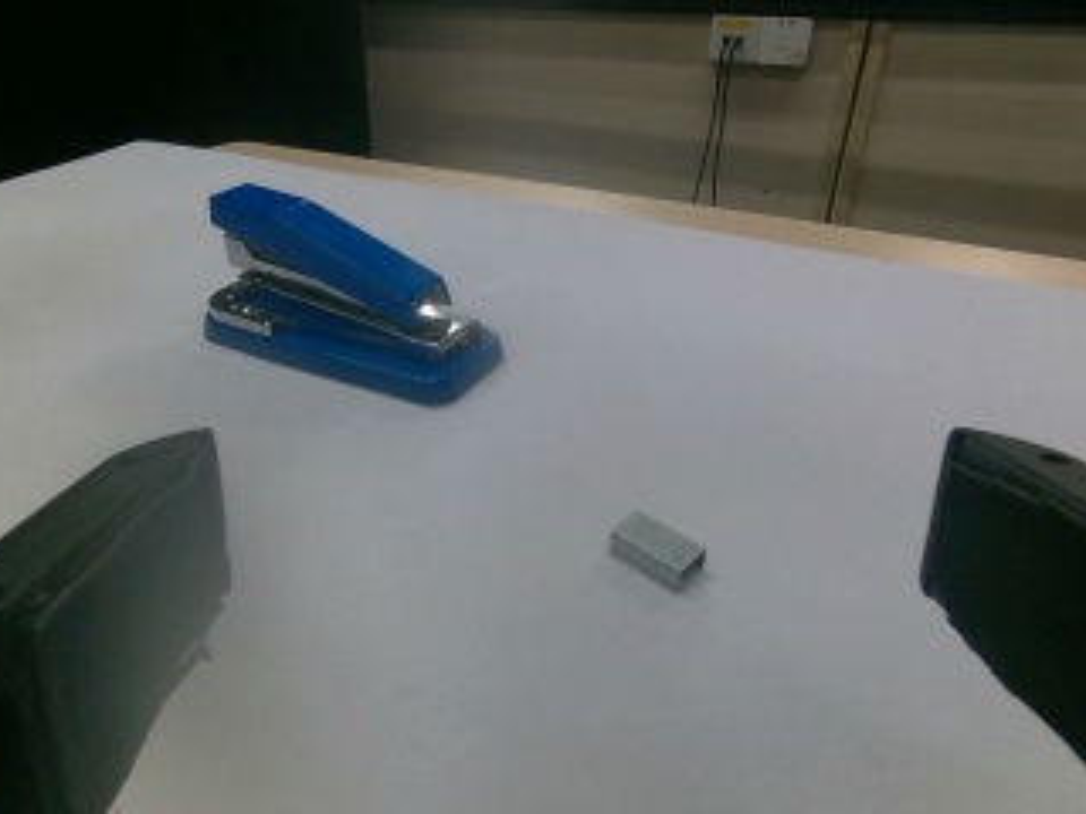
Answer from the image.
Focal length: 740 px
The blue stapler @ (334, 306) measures 2 inches across.
